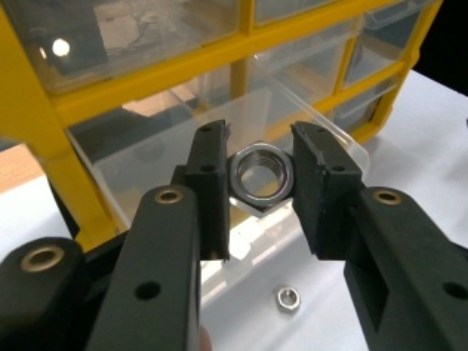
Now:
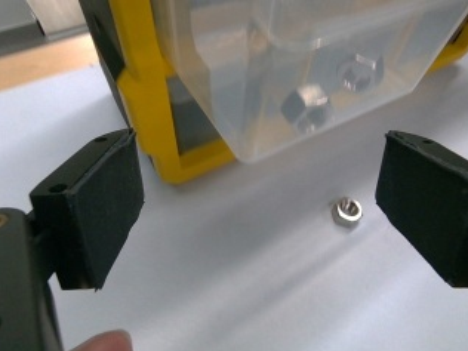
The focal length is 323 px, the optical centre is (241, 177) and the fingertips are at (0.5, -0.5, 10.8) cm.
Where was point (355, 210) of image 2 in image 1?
[294, 298]
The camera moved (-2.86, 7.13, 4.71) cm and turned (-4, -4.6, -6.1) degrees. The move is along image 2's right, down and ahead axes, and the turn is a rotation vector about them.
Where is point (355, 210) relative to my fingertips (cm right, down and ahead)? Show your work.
Match in image 1: (294, 298)
Lens distortion: small
With the camera's turn undone = (294, 298) rotated by (4, 4.6, 6.1) degrees = (307, 281)
Disparity in y = 281 − 210 = 71 px
Pixels from centre = 281 − 177 = 104 px
Depth = (focal length × move down − pixels from centre × move ahead) ÷ disparity = (323 × 7.13 − 104 × 4.71) ÷ 71 = (2302.99 − 489.84) ÷ 71 = 1813.15 ÷ 71 = 25.5 cm
Right of the camera = (x − centre x) × depth ÷ focal length = (355 − 241) × 25.5 ÷ 323 = 9.0 cm
Down from the camera = (y − centre y) × depth ÷ focal length = (210 − 177) × 25.5 ÷ 323 = 2.6 cm
From the fingertips = (right, down, depth) − fingertips = (9.0, 2.6, 25.5) − (0.5, -0.5, 10.8) = (8.5, 3.1, 14.7) cm
If I closed now, would that point be between the fingertips? no
